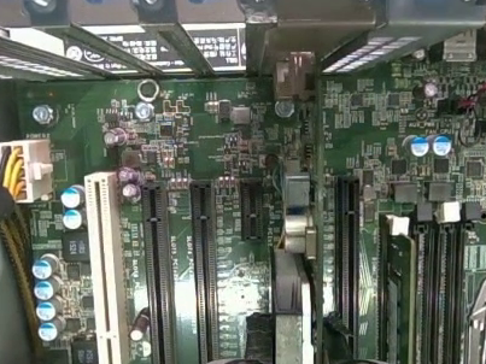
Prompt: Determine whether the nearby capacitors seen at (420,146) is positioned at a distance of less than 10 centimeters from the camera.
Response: nope

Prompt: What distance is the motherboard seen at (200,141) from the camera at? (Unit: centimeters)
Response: approx. 20.2 centimeters

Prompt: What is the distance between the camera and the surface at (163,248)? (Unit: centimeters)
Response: approx. 20.7 centimeters

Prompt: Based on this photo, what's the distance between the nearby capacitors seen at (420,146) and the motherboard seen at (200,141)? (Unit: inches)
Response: approx. 3.6 inches

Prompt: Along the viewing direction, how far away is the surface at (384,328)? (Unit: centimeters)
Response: approx. 21.0 centimeters

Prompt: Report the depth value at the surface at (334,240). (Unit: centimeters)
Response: approx. 20.5 centimeters

